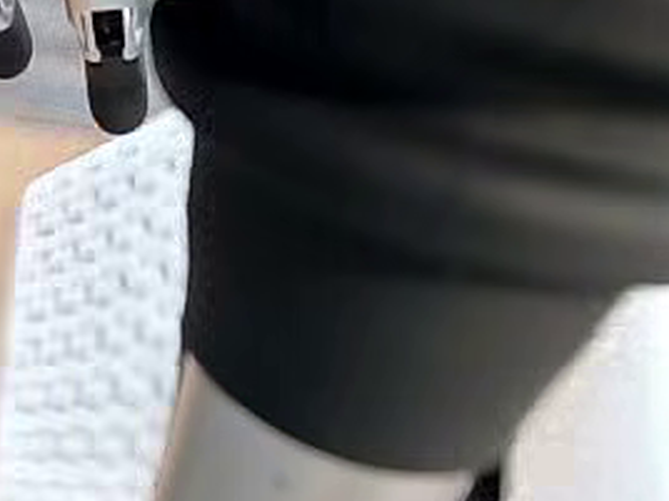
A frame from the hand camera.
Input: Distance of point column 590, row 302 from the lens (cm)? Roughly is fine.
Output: 7 cm
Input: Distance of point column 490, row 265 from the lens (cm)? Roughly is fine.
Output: 6 cm
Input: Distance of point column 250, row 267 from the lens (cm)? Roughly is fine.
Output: 7 cm
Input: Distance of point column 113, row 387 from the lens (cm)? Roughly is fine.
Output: 19 cm
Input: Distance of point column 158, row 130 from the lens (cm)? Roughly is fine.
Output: 20 cm
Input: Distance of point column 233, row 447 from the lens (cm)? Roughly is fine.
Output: 7 cm
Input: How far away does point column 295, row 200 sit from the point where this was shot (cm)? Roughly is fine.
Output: 6 cm
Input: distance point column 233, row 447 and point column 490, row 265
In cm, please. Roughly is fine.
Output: 3 cm
